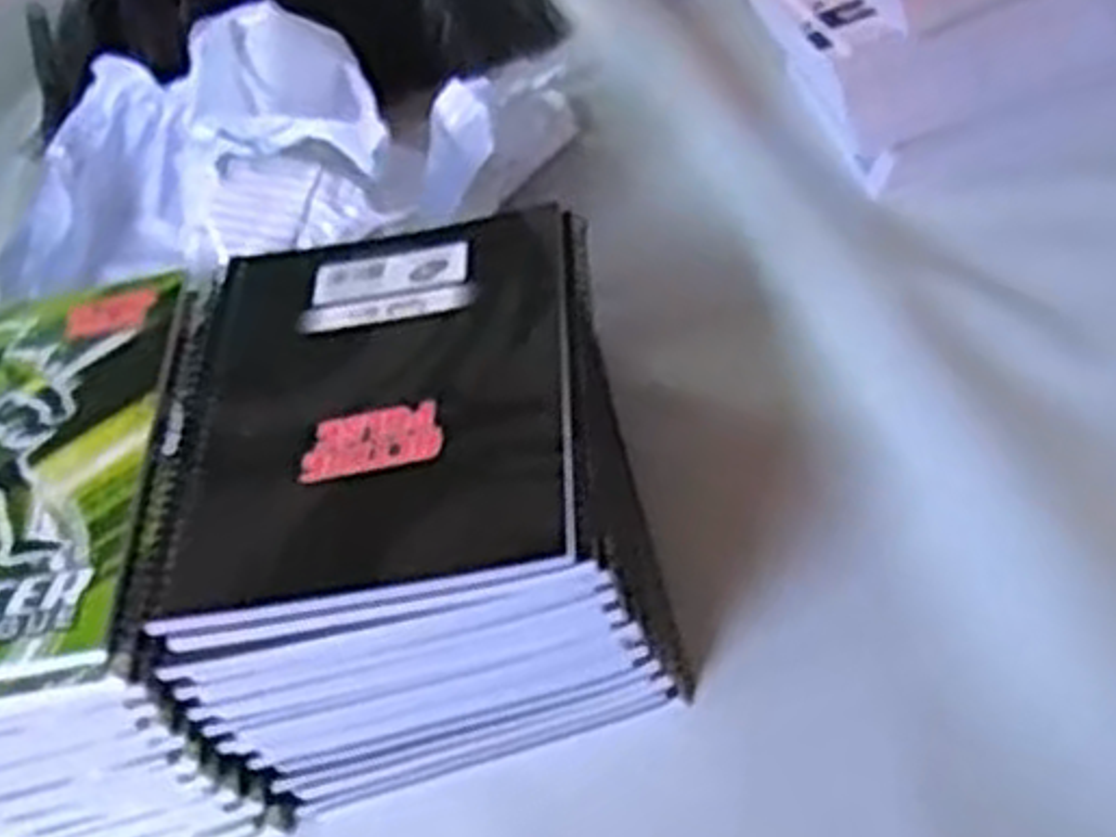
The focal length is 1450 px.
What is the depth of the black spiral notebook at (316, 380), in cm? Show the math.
Opposite edges: (564, 214), (152, 635)
Actual size ~ 22.9 cm
Size in the image = sqrt((564 - 152)**2 + (635 - 214)**2) = 589 px
Distance from the camera = focal length * actual size / size in the image = 1450 * 22.9 / 589 = 56.4 cm
